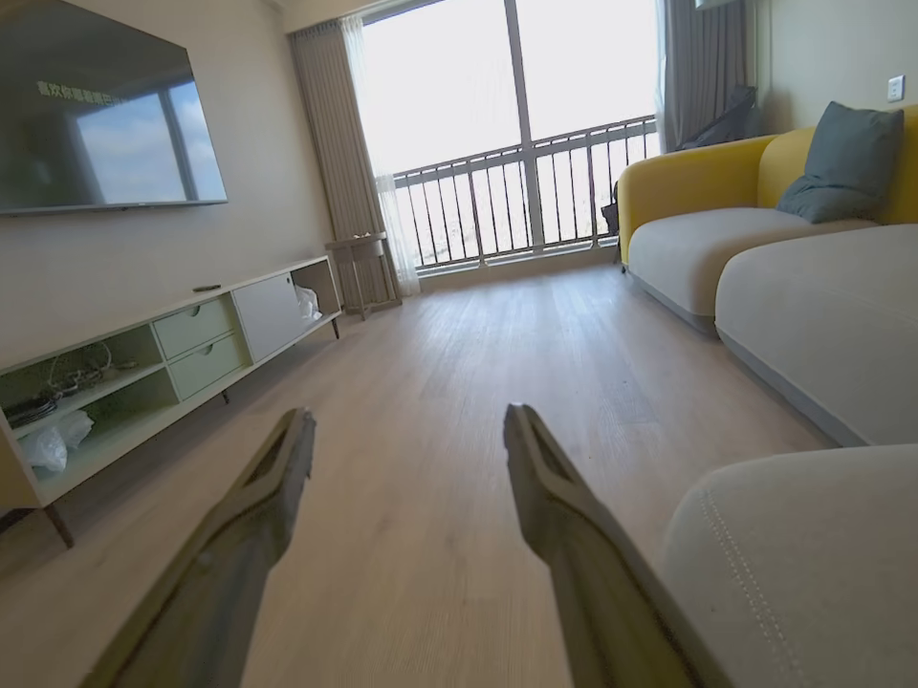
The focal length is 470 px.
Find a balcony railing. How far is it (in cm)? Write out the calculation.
Position in the image: (467, 211)
Opposite edges: (522, 145), (544, 249)
Span in pixels = √((544 - 522)² + (249 - 145)²) = 106 px
Physical span ≈ 73.5 cm
Distance = focal length · physical span / span in pixels = 470 · 73.5 / 106 = 325.9 cm
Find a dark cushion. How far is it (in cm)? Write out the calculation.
Position in the image: (841, 187)
Opposite edges: (824, 222), (867, 110)
Span in pixels = √((867 - 824)² + (222 - 110)²) = 120 px
Physical span ≈ 32.2 cm
Distance = focal length · physical span / span in pixels = 470 · 32.2 / 120 = 126.1 cm
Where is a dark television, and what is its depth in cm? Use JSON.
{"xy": [67, 87], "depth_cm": 153.0}
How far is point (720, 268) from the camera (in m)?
1.432
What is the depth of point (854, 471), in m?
0.376
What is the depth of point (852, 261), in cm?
94.6
